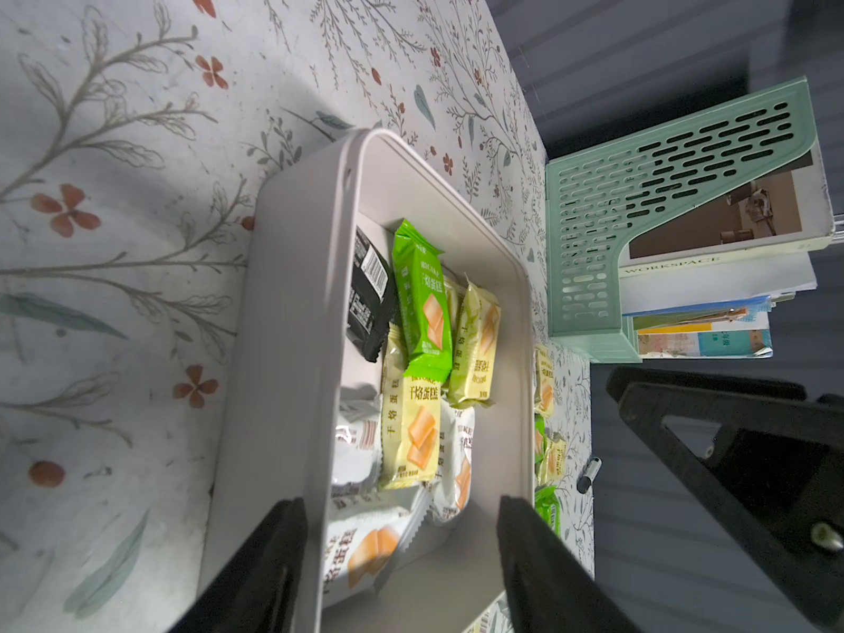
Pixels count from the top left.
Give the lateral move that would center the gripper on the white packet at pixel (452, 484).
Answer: 0.035 m to the right
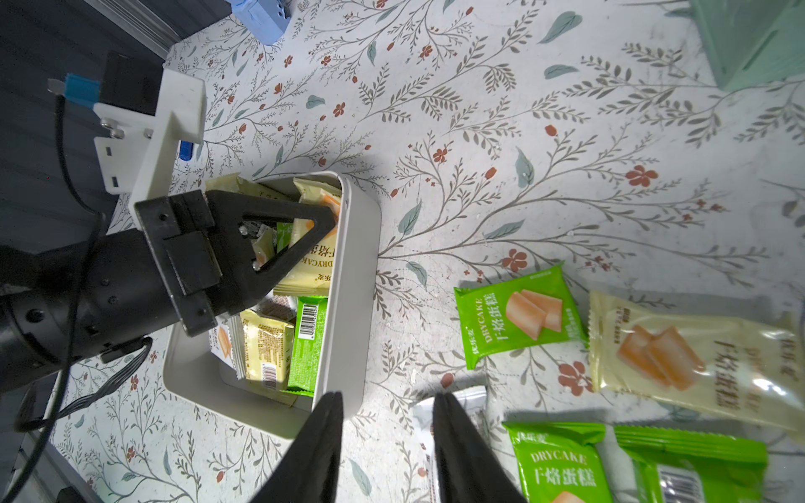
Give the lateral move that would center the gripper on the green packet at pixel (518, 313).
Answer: 0.082 m to the right
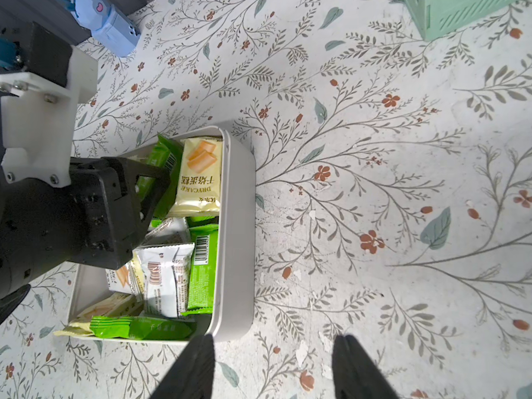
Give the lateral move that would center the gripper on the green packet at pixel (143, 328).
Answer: 0.114 m to the left
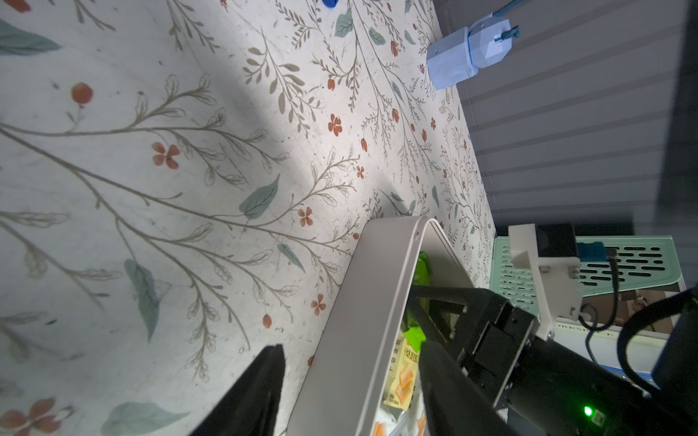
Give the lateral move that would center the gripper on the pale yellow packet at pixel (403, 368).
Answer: 0.053 m to the right
